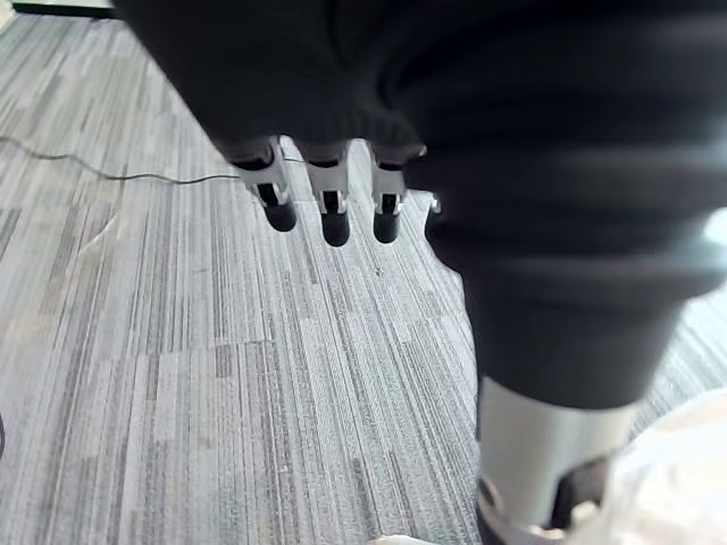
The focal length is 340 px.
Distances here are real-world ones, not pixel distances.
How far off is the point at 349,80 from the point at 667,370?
1.062 m

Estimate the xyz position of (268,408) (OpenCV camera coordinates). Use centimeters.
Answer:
(-18.1, 21.6, 60.0)

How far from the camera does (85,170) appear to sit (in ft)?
2.840

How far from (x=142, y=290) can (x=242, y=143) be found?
29.20 inches

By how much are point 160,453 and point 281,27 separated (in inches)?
25.56

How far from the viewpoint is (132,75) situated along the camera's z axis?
1.177 meters

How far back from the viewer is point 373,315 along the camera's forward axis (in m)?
0.759

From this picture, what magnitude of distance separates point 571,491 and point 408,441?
59.4 centimetres

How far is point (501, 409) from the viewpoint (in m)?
0.068

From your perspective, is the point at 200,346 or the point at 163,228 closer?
the point at 200,346

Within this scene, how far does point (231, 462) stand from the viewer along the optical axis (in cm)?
54.3

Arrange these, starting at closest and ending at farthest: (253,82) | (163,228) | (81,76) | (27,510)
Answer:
(253,82) → (27,510) → (163,228) → (81,76)

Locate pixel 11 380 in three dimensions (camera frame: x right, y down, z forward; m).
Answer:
(-0.589, 0.158, 0.556)

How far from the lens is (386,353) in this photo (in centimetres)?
70.8

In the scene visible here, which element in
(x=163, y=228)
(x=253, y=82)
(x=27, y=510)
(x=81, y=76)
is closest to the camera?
(x=253, y=82)

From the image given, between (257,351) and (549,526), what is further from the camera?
(257,351)

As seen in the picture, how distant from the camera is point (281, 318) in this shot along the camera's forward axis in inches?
27.98

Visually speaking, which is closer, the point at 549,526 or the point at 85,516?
the point at 549,526

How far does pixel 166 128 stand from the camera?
1.029 m

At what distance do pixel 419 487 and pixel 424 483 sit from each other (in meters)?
0.011

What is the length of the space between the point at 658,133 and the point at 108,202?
1033mm

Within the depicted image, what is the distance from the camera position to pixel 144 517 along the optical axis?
1.592ft

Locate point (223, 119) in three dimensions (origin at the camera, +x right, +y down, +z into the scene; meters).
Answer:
(-0.033, -0.036, 0.075)
